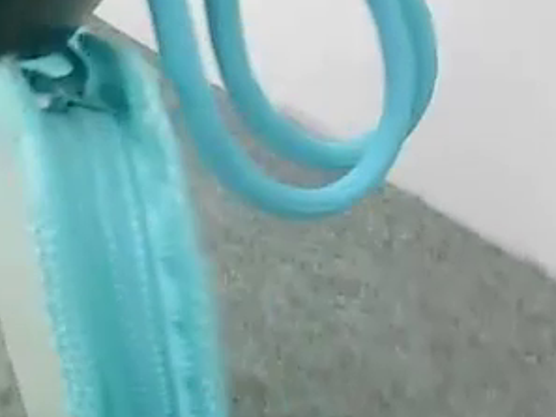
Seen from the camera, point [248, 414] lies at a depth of 333 mm.
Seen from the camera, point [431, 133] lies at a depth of 453 mm.
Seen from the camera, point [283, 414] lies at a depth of 337 mm.
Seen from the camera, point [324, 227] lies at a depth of 414 mm.
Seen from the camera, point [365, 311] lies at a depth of 383 mm.
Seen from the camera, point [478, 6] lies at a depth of 411 mm.
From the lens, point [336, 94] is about 464 mm away.
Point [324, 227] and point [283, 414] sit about 109 mm from each other.
